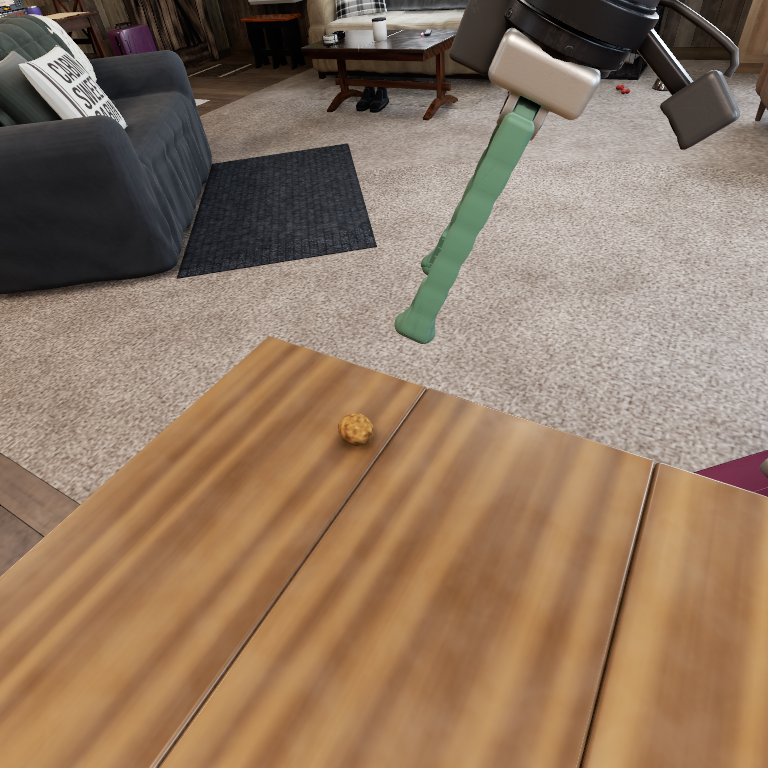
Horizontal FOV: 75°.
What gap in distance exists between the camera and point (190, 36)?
18.668ft

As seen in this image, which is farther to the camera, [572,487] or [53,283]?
[53,283]

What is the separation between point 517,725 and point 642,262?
2.08 meters

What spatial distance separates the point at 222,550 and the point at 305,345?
1.45 m

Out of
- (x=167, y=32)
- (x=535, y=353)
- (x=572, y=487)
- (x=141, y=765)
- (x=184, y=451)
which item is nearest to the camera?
(x=141, y=765)

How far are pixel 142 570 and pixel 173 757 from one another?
142 millimetres

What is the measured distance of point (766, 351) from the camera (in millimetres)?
1578

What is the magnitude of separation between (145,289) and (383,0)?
12.944ft

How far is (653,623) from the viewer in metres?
0.34

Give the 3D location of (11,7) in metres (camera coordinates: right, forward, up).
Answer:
(-3.051, 4.086, 3.083)

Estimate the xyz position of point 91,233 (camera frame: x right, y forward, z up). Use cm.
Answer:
(-124.9, 213.1, 64.3)

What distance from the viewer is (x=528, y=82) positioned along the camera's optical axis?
226 mm

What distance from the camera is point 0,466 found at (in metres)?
1.54

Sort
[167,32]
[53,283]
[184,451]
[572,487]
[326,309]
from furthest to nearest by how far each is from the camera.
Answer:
[167,32], [53,283], [326,309], [184,451], [572,487]

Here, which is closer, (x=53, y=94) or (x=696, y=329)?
(x=696, y=329)

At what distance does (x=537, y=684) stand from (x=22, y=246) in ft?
8.44

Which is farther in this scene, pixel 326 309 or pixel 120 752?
pixel 326 309

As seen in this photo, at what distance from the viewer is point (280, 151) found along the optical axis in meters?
3.43

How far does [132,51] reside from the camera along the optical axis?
16.200 feet

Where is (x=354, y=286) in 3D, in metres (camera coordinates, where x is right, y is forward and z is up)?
(-0.123, 2.089, 0.408)

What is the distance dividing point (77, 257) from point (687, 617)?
8.305 ft

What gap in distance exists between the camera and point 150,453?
503 mm

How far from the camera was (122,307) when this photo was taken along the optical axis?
2146 mm
